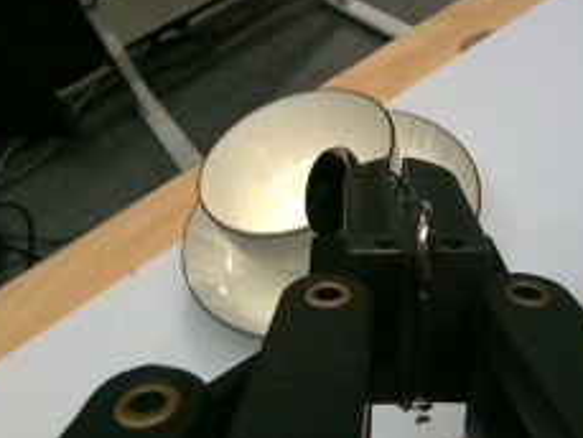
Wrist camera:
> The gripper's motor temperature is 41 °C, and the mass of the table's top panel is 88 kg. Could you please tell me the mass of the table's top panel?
88 kg
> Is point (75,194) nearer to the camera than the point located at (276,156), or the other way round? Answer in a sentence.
Weighing the point located at (276,156) against point (75,194) for camera distance, the nearer is the point located at (276,156).
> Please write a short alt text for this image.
A black gripper at a cream bowl resting on other dishware on a white table.
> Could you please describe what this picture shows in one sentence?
A black robotic gripper reaches over cream-coloured dishes with dark rims on a white tabletop with a wooden edge, with cables and a dark floor in the background.
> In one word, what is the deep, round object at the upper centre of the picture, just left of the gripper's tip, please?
Bowl
